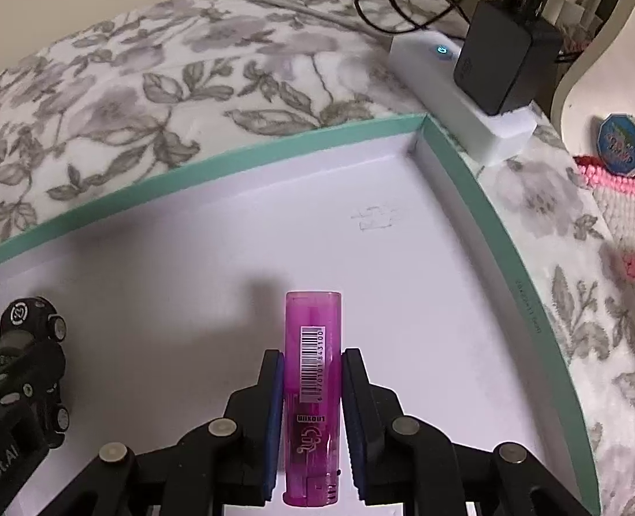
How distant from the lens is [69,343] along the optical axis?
0.15 m

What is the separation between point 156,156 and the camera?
202mm

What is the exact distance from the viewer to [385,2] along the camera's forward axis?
0.982 ft

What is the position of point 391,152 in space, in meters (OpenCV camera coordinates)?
(0.043, -0.062, 0.198)

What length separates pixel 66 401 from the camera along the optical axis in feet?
0.45

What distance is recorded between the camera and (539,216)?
7.47 inches

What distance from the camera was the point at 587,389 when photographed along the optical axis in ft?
0.47

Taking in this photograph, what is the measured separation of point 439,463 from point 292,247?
129mm

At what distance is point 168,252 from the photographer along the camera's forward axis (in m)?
0.17

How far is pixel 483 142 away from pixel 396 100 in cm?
6.8

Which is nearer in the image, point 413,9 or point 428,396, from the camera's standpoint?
point 428,396

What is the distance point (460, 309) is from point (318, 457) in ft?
0.33

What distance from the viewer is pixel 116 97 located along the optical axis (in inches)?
9.01

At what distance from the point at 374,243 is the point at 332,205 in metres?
0.03

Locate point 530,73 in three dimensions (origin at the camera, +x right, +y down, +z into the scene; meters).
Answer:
(0.119, -0.104, 0.152)

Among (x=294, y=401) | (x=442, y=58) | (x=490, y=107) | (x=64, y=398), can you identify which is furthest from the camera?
(x=442, y=58)

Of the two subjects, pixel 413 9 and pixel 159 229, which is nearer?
pixel 159 229
